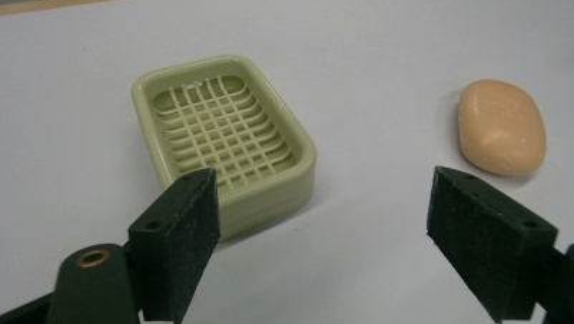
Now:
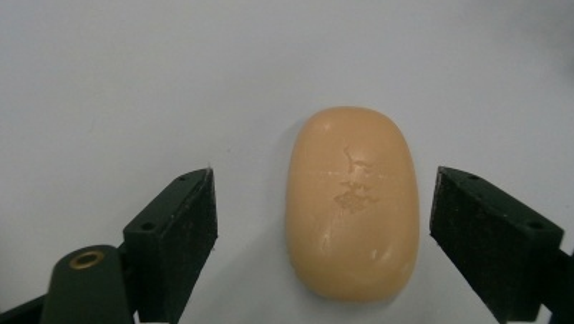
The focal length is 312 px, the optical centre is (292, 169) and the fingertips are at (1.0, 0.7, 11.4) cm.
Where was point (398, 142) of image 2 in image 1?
[530, 100]
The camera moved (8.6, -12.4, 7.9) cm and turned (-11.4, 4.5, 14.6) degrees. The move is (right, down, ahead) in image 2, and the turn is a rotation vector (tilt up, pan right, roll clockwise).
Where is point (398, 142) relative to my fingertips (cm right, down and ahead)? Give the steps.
In image 1: (530, 100)
Lens distortion: small
Without the rotation = (530, 100) rotated by (11.4, -4.5, -14.6) degrees = (478, -21)
Shift in y = -21 - 142 = -163 px
Pixels from centre = -21 - 169 = -190 px
Depth = (focal length × move down - pixels from centre × move ahead) / shift = (312 × (-12.4) - (-190) × 7.9) / (-163) = (-3868.8 - (-1501)) / (-163) = -2367.8 / (-163) = 14.5 cm
Right of the camera = (x - centre x) × depth / focal length = (398 - 292) × 14.5 / 312 = 4.9 cm
Down from the camera = (y - centre y) × depth / focal length = (142 - 169) × 14.5 / 312 = -1.3 cm
From the fingertips = (right, down, depth) - fingertips = (4.9, -1.3, 14.5) - (1.0, 0.7, 11.4) = (3.9, -2.0, 3.1) cm
Would the fingertips close on that exact spot? no
